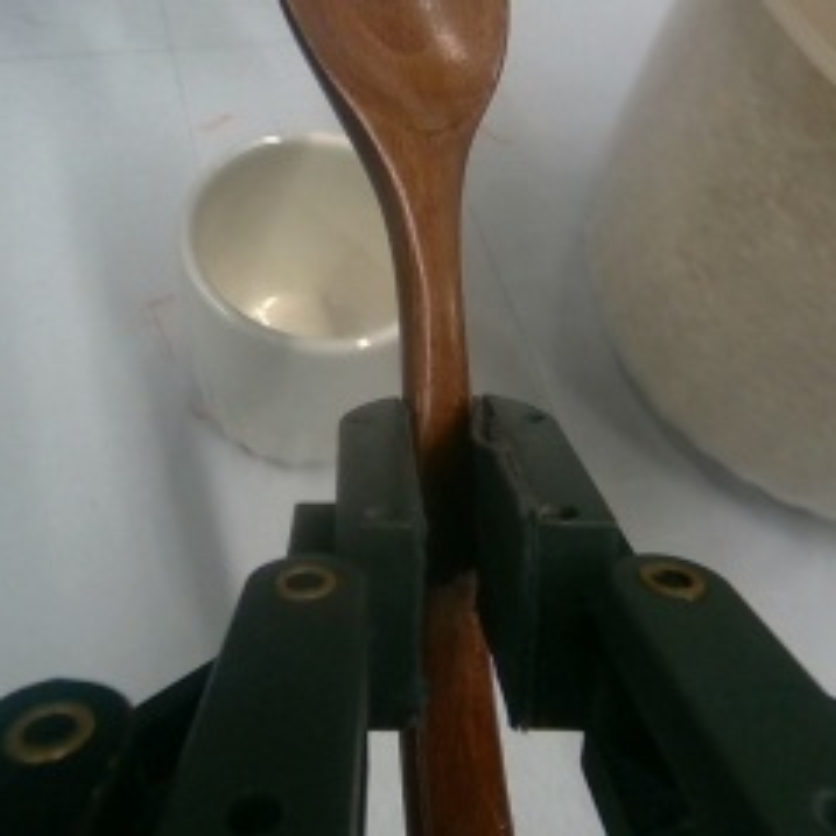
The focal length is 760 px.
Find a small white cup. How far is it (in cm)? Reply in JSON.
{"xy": [288, 271], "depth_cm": 22.3}
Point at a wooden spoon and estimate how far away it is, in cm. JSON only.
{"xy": [404, 54], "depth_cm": 9.5}
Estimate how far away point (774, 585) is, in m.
0.226
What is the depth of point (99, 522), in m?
0.206
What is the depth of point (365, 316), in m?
0.234
